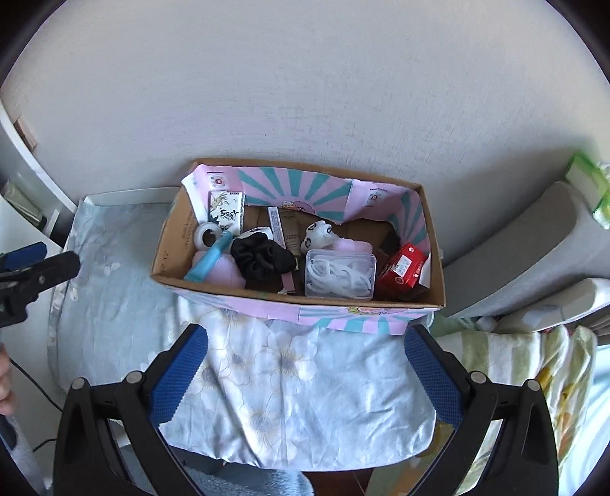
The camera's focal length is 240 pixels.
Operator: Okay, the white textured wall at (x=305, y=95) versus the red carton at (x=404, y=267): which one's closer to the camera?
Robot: The white textured wall.
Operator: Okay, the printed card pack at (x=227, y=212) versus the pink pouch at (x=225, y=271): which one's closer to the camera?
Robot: The pink pouch.
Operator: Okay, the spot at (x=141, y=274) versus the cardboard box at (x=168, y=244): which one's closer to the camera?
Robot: The cardboard box at (x=168, y=244).
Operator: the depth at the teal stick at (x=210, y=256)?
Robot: 26.3 cm.
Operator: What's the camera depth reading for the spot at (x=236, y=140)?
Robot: 27.5 cm.
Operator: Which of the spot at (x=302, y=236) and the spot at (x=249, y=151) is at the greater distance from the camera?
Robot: The spot at (x=302, y=236).
